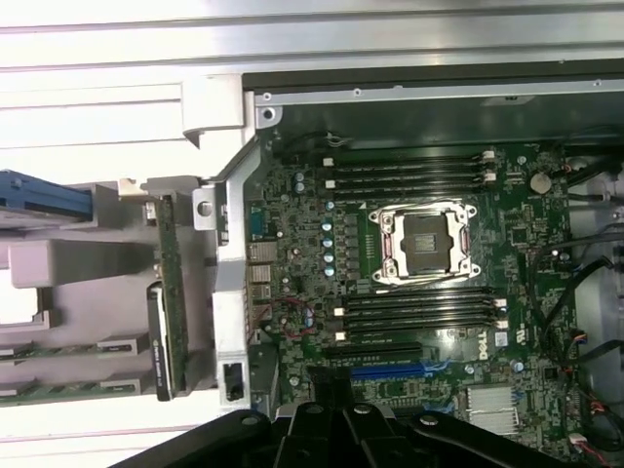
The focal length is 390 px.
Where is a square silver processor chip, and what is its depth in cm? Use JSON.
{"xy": [425, 249], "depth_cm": 35.8}
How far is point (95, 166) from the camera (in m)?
0.376
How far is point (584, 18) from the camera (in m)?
0.388
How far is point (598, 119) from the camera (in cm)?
29.5
